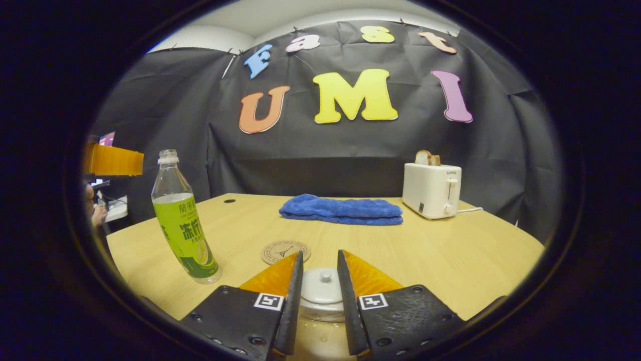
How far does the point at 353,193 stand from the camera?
0.66 meters

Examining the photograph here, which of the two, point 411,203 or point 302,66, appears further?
point 302,66

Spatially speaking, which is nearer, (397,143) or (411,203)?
(411,203)

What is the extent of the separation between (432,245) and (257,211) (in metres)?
0.51

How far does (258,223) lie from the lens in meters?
0.40

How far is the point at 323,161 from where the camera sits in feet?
2.16

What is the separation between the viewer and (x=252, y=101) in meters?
0.76

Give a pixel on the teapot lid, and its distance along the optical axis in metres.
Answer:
(321, 287), 0.094 metres

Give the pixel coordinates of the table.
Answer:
[450, 250]

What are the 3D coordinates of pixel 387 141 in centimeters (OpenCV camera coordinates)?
(25.9, -19.4, 57.5)

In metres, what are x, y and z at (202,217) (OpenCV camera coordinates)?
(-0.405, 0.126, 0.422)

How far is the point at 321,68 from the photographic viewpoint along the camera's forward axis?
2.039 ft

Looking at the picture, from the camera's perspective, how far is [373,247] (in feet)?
0.91

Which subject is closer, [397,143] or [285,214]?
[285,214]

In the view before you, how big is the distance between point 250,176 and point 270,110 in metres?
0.41

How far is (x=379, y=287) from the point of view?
0.07 metres

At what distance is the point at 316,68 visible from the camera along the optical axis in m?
0.63

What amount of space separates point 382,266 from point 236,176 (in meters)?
0.88

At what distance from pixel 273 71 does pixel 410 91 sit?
78.2cm
